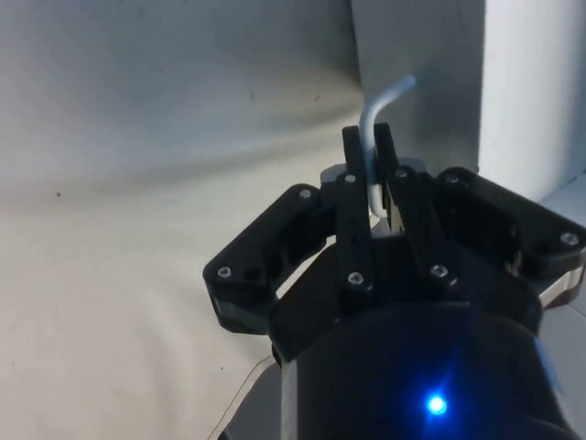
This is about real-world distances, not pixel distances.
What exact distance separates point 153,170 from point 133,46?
11.4cm

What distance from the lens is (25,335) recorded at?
52.9 cm

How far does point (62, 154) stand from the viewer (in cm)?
46.3

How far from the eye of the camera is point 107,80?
45.3 cm

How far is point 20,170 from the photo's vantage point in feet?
1.48

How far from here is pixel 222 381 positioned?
731 millimetres

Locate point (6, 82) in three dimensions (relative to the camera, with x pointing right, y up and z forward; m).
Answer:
(-0.212, 0.108, 0.412)

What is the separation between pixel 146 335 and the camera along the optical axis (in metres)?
0.61

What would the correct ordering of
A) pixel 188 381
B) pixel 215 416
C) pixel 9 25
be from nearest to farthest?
1. pixel 9 25
2. pixel 188 381
3. pixel 215 416

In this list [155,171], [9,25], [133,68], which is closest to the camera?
[9,25]

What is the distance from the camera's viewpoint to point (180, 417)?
2.356ft

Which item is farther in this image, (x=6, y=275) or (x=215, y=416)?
(x=215, y=416)

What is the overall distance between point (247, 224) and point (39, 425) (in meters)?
0.30

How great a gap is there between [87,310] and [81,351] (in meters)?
0.05

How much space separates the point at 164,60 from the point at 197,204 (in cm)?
15.1

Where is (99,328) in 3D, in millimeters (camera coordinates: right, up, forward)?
(-200, -101, 574)

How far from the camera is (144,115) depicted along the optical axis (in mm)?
485

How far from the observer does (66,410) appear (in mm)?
603

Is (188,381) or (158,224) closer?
(158,224)

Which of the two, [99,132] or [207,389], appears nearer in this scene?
[99,132]

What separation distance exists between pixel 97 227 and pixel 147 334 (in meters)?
0.15

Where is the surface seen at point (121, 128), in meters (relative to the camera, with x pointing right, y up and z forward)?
(-0.149, 0.086, 0.480)

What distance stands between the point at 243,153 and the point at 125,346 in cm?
24.6
